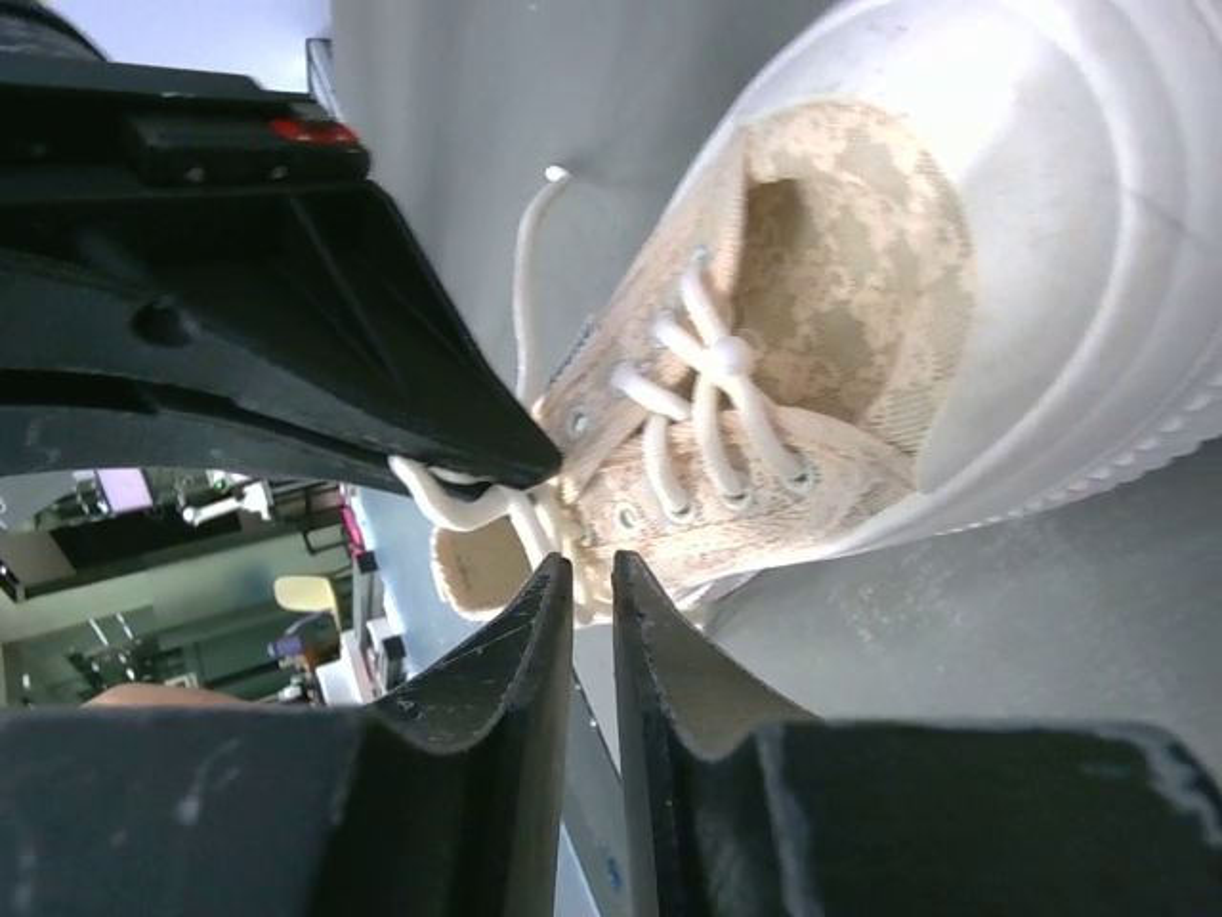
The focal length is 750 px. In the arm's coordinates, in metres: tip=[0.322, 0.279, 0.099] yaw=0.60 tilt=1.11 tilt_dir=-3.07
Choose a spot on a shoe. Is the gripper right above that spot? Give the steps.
Shoe: pixel (919, 306)
Spot straight below the gripper: (707, 532)
Gap right in the picture ≈ 0.036 m
Gap up in the picture ≈ 0.055 m
Picture right, in the arm's axes = (cos(yaw), sin(yaw)) = (cos(0.60), sin(0.60)) = (0.825, 0.565)
Picture up, in the arm's axes = (-sin(yaw), cos(yaw)) = (-0.565, 0.825)
Move = gap right * picture right + gap up * picture up = 0.036 * (0.825, 0.565) + 0.055 * (-0.565, 0.825) = (-0.001, 0.066) m
Target = tip + move = (0.322, 0.279) + (-0.001, 0.066) = (0.321, 0.345) m
Distance to move = sqrt((-0.001)^2 + 0.066^2) = 0.066 m
Lined up (within 0.02 m)? 0.066 >= 0.02, so no
